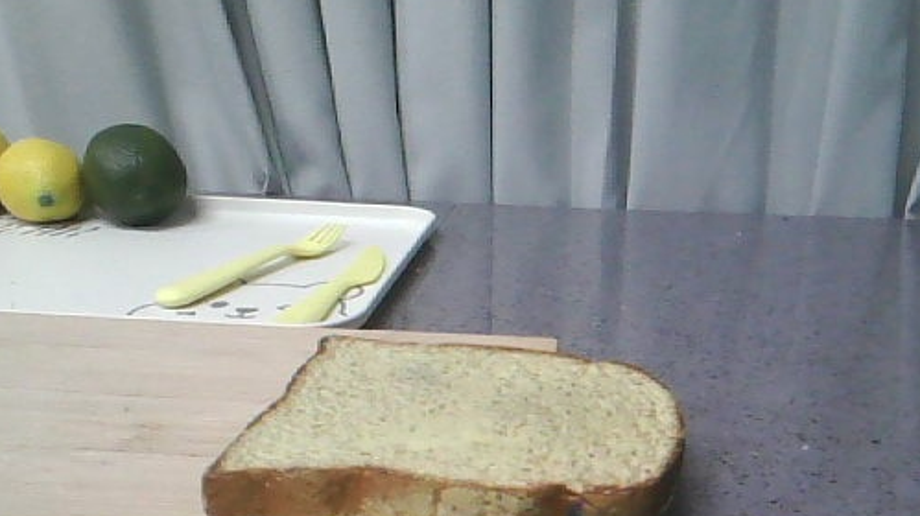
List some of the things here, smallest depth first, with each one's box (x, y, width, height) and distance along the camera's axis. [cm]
- yellow fork: [155, 223, 190, 85]; 50.0 cm
- yellow knife: [277, 247, 108, 77]; 56.6 cm
- green avocado: [81, 123, 107, 104]; 62.0 cm

